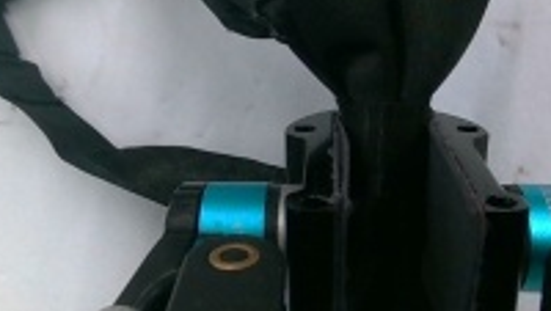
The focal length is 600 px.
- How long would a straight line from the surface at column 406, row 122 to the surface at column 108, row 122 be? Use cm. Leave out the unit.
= 9.2
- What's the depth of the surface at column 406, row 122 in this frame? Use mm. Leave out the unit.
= 84
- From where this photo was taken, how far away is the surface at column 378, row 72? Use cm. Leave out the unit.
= 8.2
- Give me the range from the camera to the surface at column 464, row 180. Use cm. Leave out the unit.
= 7.6
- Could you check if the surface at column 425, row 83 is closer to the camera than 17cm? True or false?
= True.
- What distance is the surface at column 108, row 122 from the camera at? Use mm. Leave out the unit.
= 154
